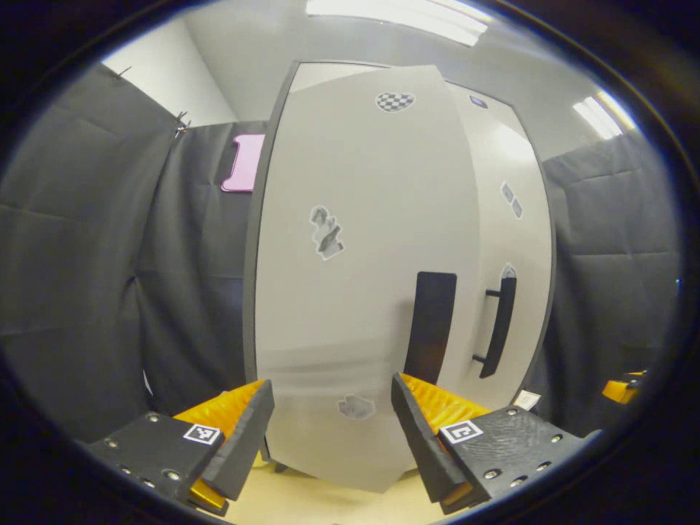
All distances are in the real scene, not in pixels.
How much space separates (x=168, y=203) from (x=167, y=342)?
65.6 cm

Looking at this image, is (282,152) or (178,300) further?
(178,300)

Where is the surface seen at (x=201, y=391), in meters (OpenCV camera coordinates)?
(-0.629, 0.638, 0.707)

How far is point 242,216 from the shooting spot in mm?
820

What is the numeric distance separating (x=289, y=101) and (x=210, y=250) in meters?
0.691

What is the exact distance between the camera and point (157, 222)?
0.709 meters

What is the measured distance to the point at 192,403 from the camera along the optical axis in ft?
2.227

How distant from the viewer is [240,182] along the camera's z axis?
2.722 feet

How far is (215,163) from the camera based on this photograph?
2.647ft

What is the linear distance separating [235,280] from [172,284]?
270 millimetres

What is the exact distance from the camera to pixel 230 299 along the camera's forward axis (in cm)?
77.8

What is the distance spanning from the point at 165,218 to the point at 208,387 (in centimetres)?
83.4

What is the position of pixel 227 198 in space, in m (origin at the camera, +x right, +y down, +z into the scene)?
(-0.485, -0.295, 0.811)

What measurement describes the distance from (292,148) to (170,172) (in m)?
0.889

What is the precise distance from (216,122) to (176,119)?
3.906ft

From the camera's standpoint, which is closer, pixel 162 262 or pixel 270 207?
pixel 270 207

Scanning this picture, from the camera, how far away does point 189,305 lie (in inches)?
28.47

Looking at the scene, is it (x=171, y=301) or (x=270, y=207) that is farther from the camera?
(x=171, y=301)

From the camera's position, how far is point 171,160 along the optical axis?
2.430 ft

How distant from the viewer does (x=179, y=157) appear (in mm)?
755

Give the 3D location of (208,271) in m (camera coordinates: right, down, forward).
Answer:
(-0.531, 0.038, 0.764)
